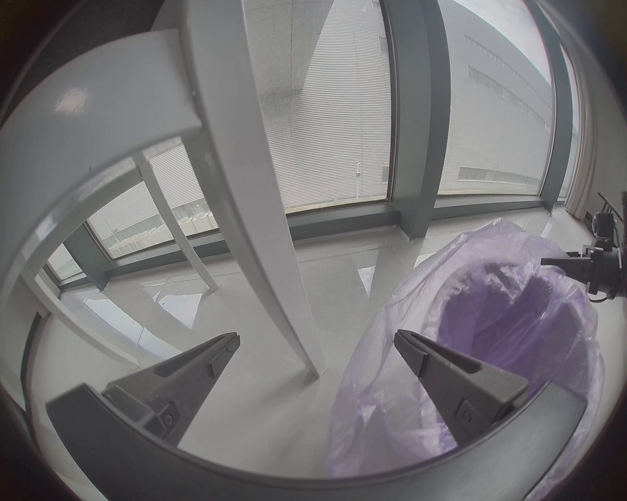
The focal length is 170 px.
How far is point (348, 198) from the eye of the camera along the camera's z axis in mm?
569

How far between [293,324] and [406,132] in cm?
53.1

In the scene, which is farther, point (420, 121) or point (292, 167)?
point (292, 167)

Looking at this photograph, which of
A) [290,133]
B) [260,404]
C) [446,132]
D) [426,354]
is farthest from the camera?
[290,133]

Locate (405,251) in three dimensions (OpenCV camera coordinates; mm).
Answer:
(277, -1, 473)

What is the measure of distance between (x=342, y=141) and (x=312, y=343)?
0.51m

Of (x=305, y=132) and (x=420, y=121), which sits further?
(x=305, y=132)

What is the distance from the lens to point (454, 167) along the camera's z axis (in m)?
0.50

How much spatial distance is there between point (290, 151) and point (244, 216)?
484 mm

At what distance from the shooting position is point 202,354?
0.06 meters

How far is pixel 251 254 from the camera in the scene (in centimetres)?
7.2

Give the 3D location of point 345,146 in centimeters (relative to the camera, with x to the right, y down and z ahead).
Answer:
(9.7, -31.6, 45.5)

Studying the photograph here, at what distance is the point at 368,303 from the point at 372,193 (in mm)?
383

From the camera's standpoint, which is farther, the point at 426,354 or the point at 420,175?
the point at 420,175

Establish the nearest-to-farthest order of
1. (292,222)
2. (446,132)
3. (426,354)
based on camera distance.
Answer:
1. (426,354)
2. (446,132)
3. (292,222)

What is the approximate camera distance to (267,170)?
0.204ft

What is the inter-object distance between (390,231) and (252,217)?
1.869 feet

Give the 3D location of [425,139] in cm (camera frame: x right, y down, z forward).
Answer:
(26.8, -26.8, 31.2)

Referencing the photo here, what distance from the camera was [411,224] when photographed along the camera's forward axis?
470mm

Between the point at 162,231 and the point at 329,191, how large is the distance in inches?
26.65

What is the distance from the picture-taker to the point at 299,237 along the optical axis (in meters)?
0.56

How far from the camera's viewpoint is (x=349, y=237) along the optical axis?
553 mm

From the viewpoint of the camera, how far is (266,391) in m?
0.25
